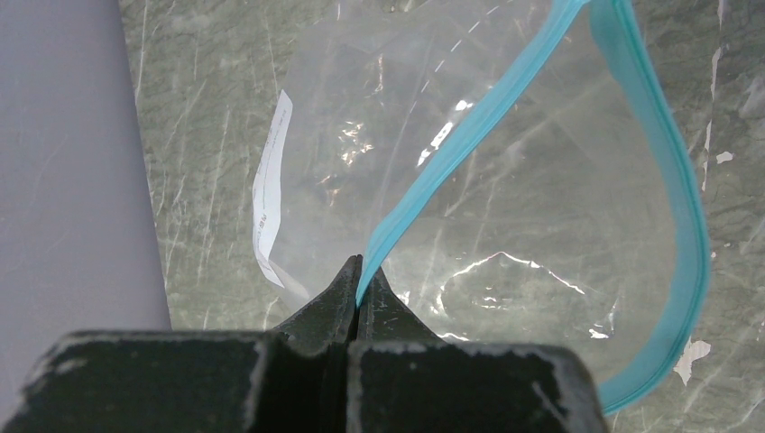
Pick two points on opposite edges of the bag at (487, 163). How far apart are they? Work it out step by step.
Physical size ≈ 33.3 cm
Edges: (281, 94), (706, 236)
Size in the image = √((706 − 281)² + (236 − 94)²) = 448 px
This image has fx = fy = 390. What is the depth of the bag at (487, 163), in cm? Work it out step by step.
Depth = focal length × physical size / size in the image = 390 × 33.3 / 448 = 29.0 cm
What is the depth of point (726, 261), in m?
0.24
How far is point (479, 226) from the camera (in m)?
0.30
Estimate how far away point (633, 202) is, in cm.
25.4
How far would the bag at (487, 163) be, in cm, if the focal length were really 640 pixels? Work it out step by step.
Depth = focal length × physical size / size in the image = 640 × 33.3 / 448 = 47.6 cm
